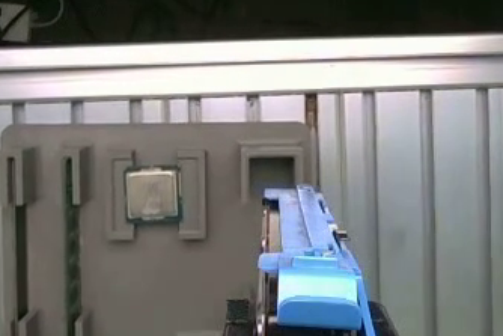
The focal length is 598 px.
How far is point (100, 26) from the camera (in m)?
1.214
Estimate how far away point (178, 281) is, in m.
0.396
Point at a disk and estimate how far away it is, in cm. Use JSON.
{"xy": [303, 247], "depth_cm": 15.9}
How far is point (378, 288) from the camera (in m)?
0.412
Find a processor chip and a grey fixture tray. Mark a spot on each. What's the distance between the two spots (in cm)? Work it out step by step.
Processor chip: at (155, 196), depth ≈ 38.5 cm
Grey fixture tray: at (95, 271), depth ≈ 39.4 cm
Difference across the image ≈ 6.7 cm
Depth difference = 39.4 - 38.5 = 0.9 cm
Distance = √(difference across the image² + depth difference²) = √(6.7² + 0.9²) = 6.8 cm
